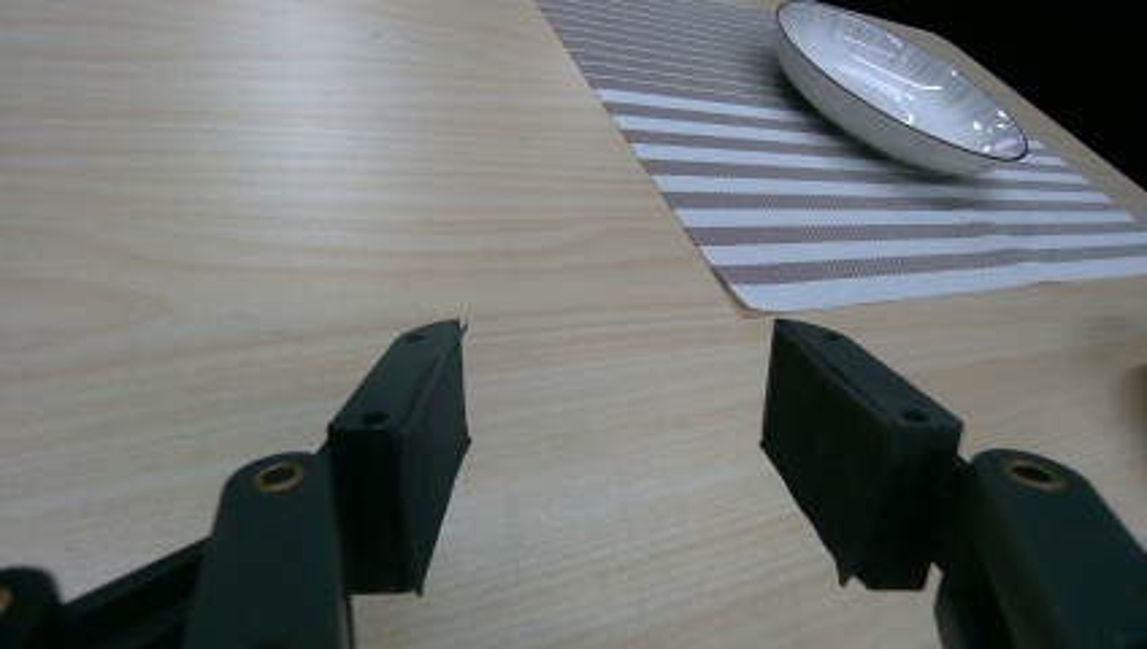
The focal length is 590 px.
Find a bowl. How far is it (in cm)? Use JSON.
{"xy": [894, 95], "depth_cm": 43.7}
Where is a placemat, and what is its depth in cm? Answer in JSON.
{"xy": [826, 228], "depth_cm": 28.6}
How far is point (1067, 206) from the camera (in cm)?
42.6
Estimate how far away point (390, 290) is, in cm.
17.6
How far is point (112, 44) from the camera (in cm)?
20.3
